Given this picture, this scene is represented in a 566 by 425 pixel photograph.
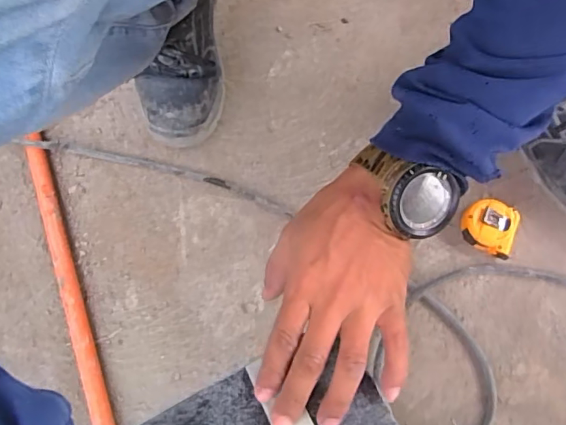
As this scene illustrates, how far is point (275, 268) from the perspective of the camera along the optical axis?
348mm

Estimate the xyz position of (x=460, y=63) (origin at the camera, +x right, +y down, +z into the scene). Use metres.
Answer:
(0.102, -0.086, 0.275)

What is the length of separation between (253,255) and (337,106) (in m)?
0.229

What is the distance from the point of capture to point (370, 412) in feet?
1.011

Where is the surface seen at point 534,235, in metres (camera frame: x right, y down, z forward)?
(0.300, 0.028, 0.570)

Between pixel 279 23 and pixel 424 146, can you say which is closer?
pixel 424 146

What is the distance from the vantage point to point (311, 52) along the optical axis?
65.7cm

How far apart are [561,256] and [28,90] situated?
1.867 feet

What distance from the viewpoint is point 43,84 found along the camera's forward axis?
230 mm

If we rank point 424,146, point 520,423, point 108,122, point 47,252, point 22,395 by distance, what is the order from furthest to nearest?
point 108,122, point 47,252, point 520,423, point 424,146, point 22,395

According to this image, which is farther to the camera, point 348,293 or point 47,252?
point 47,252

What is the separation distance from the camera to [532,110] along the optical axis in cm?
27.3

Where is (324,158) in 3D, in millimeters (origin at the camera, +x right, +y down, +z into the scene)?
(53, -68, 608)

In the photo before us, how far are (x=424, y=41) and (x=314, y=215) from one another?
0.426 metres

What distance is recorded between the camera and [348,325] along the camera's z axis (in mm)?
299

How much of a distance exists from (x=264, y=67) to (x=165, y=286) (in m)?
0.317

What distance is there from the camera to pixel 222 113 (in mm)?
622

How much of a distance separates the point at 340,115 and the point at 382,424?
0.412 m

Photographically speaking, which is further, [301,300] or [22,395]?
[301,300]

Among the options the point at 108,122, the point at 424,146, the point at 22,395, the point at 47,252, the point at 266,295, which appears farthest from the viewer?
the point at 108,122

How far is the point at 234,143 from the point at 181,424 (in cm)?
38.1

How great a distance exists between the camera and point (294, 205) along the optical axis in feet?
1.938

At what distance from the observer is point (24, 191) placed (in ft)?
1.954
